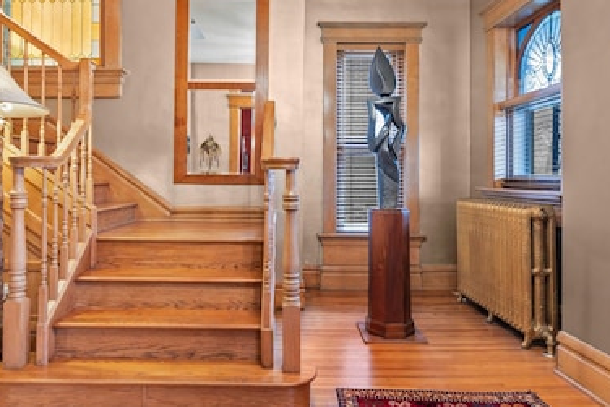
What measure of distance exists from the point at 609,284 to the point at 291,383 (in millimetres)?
1619

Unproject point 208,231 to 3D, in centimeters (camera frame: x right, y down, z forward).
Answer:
(-70, 19, 354)

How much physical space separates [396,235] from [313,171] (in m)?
1.42

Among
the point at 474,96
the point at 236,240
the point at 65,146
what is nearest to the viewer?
the point at 65,146

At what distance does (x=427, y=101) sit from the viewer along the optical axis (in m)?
4.84

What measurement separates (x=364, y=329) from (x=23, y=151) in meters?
2.55

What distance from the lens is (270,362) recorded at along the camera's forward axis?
2.48 m

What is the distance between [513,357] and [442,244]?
1.78 m

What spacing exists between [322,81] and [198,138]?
1300mm

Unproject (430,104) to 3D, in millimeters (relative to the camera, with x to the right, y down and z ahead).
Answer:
(1190, -957, 4848)

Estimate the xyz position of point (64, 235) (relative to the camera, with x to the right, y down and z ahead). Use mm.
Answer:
(-1312, 175, 2629)

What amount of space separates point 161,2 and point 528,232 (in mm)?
3431

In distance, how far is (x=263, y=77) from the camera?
4.27 m

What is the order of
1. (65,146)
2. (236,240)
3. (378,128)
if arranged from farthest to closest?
1. (378,128)
2. (236,240)
3. (65,146)

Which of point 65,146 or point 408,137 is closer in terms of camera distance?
point 65,146

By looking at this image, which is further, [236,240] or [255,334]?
[236,240]

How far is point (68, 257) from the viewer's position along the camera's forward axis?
8.92ft

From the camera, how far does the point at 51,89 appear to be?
4.13 metres

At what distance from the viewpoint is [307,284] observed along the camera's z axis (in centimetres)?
474

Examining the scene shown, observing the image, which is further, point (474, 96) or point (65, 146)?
point (474, 96)

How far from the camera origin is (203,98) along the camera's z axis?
14.2 ft

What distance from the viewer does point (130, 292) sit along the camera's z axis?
2.78m

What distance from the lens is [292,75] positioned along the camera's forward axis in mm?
4279
